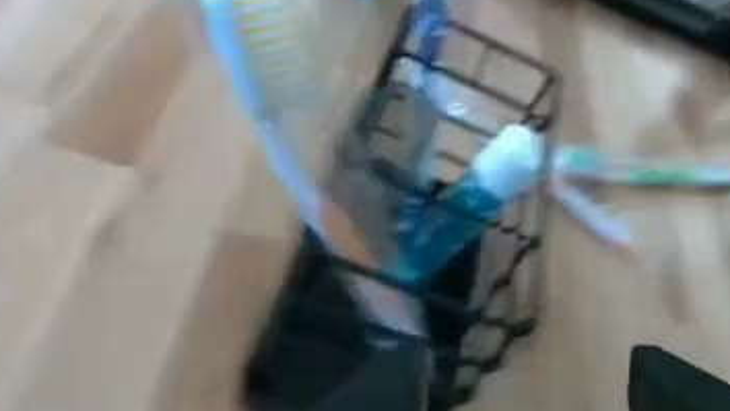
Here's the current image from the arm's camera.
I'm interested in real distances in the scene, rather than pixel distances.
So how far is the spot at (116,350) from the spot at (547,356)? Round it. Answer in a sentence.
distance from the spot at (116,350) to the spot at (547,356) is roughly 19 cm

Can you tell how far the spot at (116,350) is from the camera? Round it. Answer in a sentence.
The spot at (116,350) has a depth from the camera of 26 cm.

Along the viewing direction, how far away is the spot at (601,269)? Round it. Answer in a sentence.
By my estimate, the spot at (601,269) is 37 cm from the camera.

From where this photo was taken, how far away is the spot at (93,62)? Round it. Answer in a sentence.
The estimated depth of the spot at (93,62) from the camera is 36 cm.

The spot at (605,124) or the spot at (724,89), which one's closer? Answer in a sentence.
Of the spot at (605,124) and the spot at (724,89), the one nearer the lens is the spot at (605,124).

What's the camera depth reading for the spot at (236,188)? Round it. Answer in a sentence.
From the lens, the spot at (236,188) is about 33 cm away.

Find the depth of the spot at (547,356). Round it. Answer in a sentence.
Measured from the camera, the spot at (547,356) is 32 cm away.

